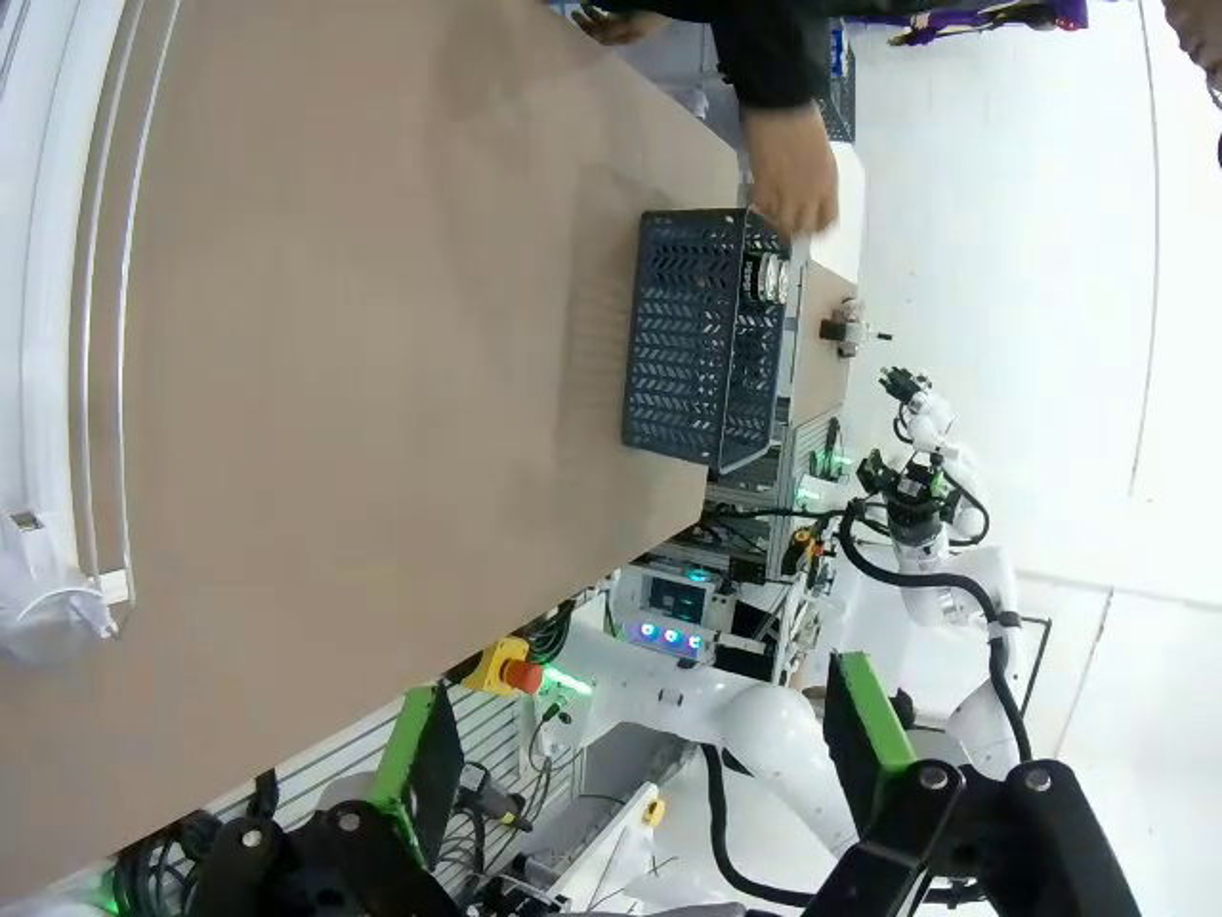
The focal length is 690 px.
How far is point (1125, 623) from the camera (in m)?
3.569
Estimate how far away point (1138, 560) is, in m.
3.504
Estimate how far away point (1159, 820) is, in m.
3.078
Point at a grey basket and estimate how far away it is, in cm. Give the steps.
Position in the image: (707, 348)
Opposite edges: (694, 460), (718, 211)
Size in the image = sqrt((718 - 694)^2 + (460 - 211)^2) = 250 px
Physical size: about 27.6 cm
Distance from the camera = focal length * physical size / size in the image = 690 * 27.6 / 250 = 76.2 cm
